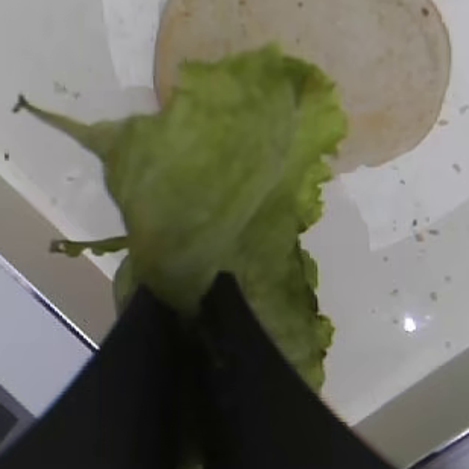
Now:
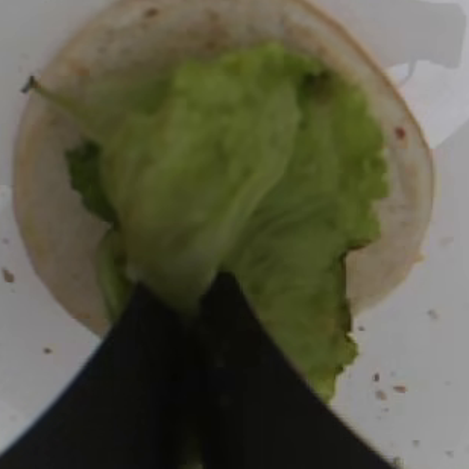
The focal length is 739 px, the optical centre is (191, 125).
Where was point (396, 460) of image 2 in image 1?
[433, 295]
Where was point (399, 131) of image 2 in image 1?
[425, 10]
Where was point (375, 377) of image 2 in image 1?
[414, 222]
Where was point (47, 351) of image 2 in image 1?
hidden
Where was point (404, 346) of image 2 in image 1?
[436, 195]
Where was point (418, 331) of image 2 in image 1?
[446, 182]
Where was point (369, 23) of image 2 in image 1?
out of view
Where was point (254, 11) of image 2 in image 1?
out of view
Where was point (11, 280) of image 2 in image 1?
hidden
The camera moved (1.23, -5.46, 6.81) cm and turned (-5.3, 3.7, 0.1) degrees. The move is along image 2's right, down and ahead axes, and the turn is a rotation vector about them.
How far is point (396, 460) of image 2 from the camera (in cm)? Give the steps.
In image 1: (433, 295)
Lens distortion: small
Without the rotation = (433, 295) rotated by (5.3, -3.7, -0.1) degrees = (378, 221)
Shift in y = 221 − 460 = -239 px
Pixels from centre = 221 − 125 = 96 px
Depth = (focal length × move down − pixels from centre × move ahead) ÷ shift = (739 × (-5.46) − 96 × 6.81) ÷ (-239) = (-4034.94 − 653.76) ÷ (-239) = -4688.7 ÷ (-239) = 19.6 cm
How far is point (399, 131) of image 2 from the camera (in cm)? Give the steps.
In image 1: (425, 10)
Lens distortion: small
Without the rotation = (425, 10) rotated by (5.3, -3.7, -0.1) degrees = (377, -59)
Shift in y = -59 − 131 = -190 px
Pixels from centre = -59 − 125 = -184 px
Depth = (focal length × move down − pixels from centre × move ahead) ÷ shift = (739 × (-5.46) − (-184) × 6.81) ÷ (-190) = (-4034.94 − (-1253.04)) ÷ (-190) = -2781.9 ÷ (-190) = 14.6 cm
